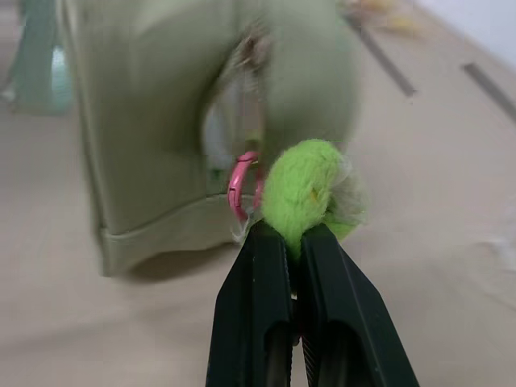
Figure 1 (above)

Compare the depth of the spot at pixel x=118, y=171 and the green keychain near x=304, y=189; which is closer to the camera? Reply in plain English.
The green keychain near x=304, y=189 is closest.
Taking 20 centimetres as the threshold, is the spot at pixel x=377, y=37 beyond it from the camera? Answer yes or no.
Yes
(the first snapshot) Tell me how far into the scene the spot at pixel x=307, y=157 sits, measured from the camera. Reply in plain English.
Somewhere near 8.2 centimetres.
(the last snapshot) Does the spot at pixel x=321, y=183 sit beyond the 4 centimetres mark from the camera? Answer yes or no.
Yes
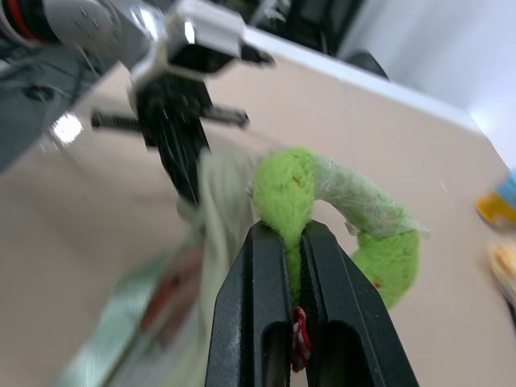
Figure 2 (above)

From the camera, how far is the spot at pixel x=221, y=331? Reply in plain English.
6.0 centimetres.
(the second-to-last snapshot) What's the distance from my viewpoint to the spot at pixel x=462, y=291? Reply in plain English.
22.4 centimetres.
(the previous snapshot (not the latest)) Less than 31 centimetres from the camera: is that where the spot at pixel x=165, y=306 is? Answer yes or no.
Yes
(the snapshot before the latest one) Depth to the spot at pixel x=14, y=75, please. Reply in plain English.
Approximately 25.9 centimetres.
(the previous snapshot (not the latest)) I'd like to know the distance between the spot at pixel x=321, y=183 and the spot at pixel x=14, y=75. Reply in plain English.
About 29.4 centimetres.
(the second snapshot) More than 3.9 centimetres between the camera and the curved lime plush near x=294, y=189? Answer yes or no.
Yes
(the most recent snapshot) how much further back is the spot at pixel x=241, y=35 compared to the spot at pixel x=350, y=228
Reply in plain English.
About 8.4 centimetres further away.
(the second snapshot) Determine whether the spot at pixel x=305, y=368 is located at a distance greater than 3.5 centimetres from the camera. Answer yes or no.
Yes
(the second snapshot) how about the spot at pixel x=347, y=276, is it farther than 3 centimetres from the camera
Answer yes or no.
Yes
